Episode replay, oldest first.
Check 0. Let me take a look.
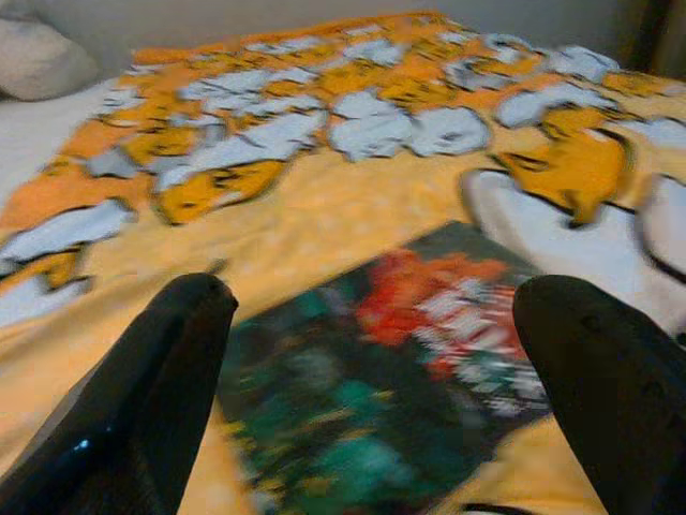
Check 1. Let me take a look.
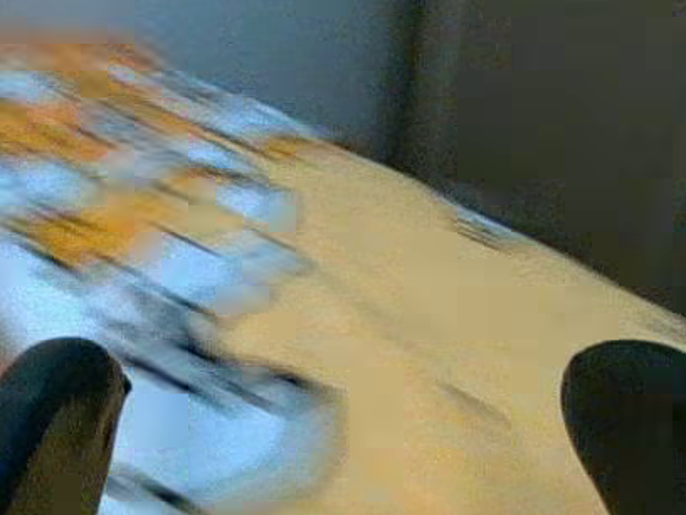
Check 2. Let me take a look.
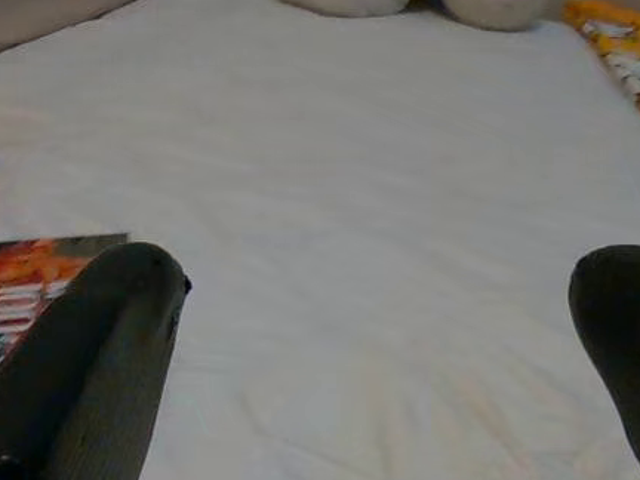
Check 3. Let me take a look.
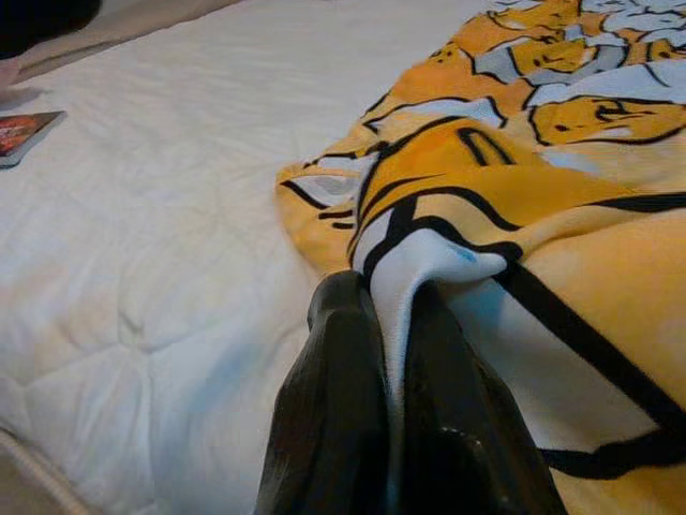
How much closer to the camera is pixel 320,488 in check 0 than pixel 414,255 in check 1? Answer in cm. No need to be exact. 31 centimetres.
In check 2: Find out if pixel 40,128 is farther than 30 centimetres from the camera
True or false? True.
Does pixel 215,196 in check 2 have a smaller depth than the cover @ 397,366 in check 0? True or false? False.
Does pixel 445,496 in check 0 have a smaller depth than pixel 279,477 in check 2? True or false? True.
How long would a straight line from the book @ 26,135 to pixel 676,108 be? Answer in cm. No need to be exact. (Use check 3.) 77 centimetres.
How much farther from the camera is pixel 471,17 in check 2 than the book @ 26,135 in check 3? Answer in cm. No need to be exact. 37 centimetres.
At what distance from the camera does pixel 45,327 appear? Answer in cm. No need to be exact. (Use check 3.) 33 centimetres.
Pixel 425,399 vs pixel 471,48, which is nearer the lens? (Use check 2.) Pixel 425,399.
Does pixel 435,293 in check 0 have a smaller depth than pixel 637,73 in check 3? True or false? True.
